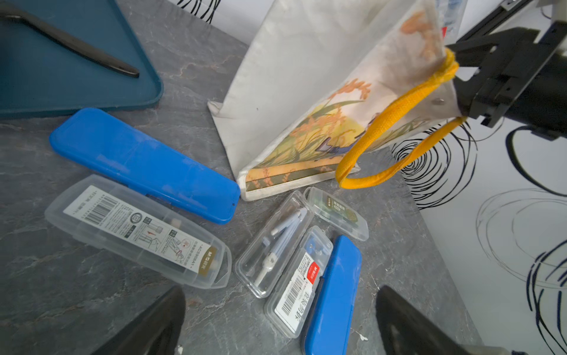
**If the image were cropped to keep only x >= width / 2, would the blue case at 95,139 be cut out?**
Yes.

**Would lifting the blue case at 95,139 straight up in the picture leave it on the right side of the image?**
No.

